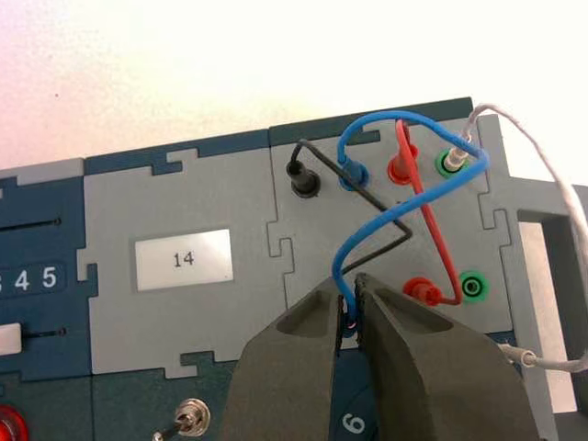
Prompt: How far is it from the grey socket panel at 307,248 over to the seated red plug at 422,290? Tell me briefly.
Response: Around 0.056 m, point to point.

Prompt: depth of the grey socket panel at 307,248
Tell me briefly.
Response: Close to 0.186 m.

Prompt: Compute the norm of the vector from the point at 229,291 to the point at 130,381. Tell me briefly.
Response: approx 0.064 m

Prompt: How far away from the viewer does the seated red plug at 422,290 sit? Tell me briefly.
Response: Estimated at 0.170 m.

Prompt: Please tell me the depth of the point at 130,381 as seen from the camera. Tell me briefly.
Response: Roughly 0.192 m.

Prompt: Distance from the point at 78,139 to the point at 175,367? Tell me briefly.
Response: It's about 0.214 m.

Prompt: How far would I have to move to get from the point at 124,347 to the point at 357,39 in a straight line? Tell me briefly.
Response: About 0.239 m, straight-line.

